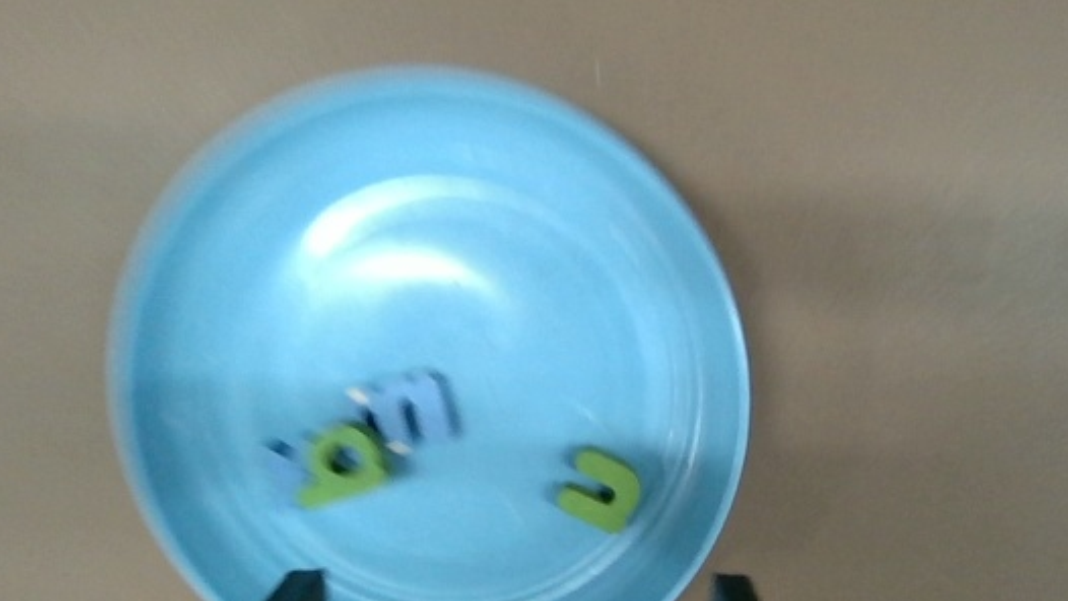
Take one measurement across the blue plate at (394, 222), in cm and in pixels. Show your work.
Actual size ≈ 20.2 cm
Edge pixels: (146, 224), (716, 536)
Size in pixels = sqrt((716 - 146)^2 + (536 - 224)^2) = 650 px
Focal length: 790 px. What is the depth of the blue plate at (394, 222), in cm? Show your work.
Distance = focal length * actual size / size in pixels = 790 * 20.2 / 650 = 24.6 cm
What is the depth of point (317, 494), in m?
0.262
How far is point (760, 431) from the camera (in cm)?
26.7
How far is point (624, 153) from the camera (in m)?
0.232
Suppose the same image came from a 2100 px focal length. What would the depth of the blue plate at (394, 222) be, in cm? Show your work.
Distance = focal length * actual size / size in pixels = 2100 * 20.2 / 650 = 65.3 cm
